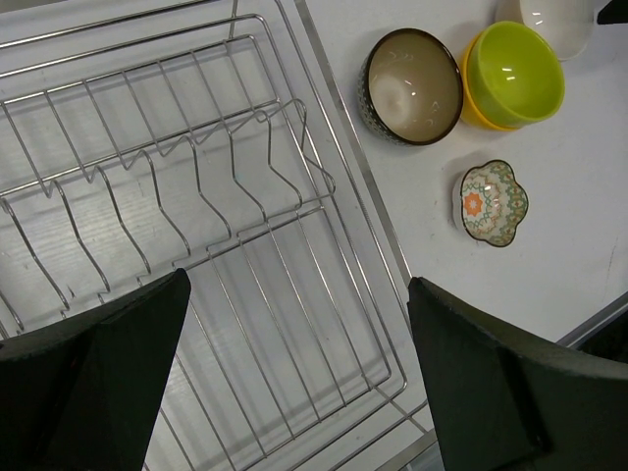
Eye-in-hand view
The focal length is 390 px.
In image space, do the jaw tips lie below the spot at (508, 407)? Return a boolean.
False
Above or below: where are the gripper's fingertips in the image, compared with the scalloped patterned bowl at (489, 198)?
Below
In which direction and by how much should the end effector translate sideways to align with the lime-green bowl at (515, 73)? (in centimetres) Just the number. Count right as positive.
23.1
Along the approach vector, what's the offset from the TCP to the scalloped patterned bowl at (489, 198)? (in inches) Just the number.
10.1
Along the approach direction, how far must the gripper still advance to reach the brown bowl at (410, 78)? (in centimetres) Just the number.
31.9
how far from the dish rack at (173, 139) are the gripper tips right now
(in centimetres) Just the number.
25.8
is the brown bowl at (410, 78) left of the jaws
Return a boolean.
False
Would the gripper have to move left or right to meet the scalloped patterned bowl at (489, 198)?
right
